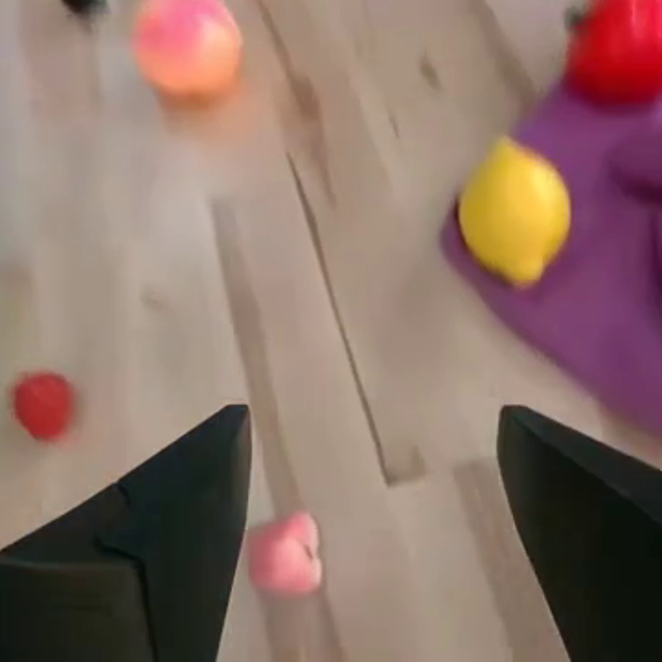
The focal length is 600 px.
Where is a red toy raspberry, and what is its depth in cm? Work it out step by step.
Position in the image: (45, 394)
Opposite edges: (44, 372), (44, 440)
Apparent span = 440 − 372 = 68 px
Actual span ≈ 2.8 cm
Distance = focal length × actual span ÷ apparent span = 600 × 2.8 ÷ 68 = 24.7 cm
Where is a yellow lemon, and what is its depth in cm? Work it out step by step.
Position in the image: (513, 201)
Opposite edges: (481, 264), (549, 163)
Apparent span = √((549 − 481)² + (264 − 163)²) = 122 px
Actual span ≈ 4.9 cm
Distance = focal length × actual span ÷ apparent span = 600 × 4.9 ÷ 122 = 24.1 cm
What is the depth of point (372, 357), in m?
0.251
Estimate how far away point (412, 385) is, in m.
0.245
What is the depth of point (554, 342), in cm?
24.4
